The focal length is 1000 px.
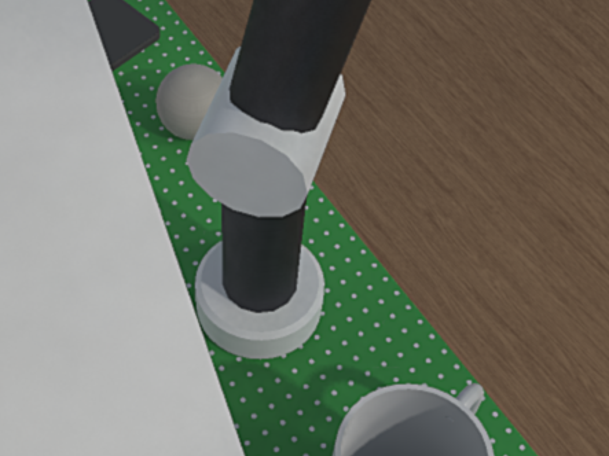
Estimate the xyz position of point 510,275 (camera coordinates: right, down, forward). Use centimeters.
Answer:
(30.5, 7.1, 149.8)

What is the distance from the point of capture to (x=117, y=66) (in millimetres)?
836

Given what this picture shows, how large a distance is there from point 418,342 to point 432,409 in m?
0.13

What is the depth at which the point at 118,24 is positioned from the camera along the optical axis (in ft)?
2.81

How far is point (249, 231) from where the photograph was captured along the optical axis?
0.60 meters

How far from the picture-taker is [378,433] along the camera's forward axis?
610 mm

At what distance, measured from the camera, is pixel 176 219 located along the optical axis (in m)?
0.76

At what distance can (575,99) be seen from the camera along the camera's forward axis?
5.600ft

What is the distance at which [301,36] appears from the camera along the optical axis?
0.46m

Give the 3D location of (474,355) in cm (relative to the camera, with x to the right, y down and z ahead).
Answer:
(23.9, 17.9, 141.7)

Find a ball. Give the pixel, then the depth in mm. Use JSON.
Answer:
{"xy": [186, 98], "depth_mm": 755}

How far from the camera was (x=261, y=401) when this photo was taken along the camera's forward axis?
67.4 cm
